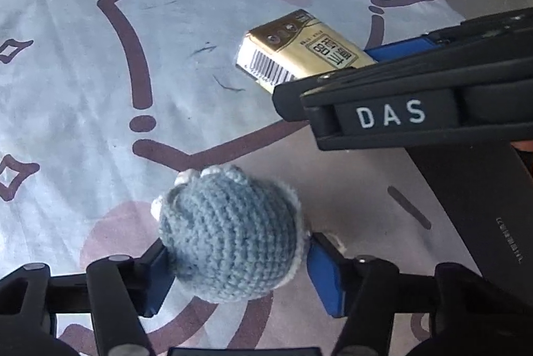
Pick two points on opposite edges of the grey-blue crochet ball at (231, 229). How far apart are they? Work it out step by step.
Physical size ≈ 4.7 cm
Edges: (214, 172), (252, 298)
Size in pixels = √((252 - 214)² + (298 - 172)²) = 132 px
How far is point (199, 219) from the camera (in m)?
0.127
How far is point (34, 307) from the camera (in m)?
0.072
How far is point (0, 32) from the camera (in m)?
0.235
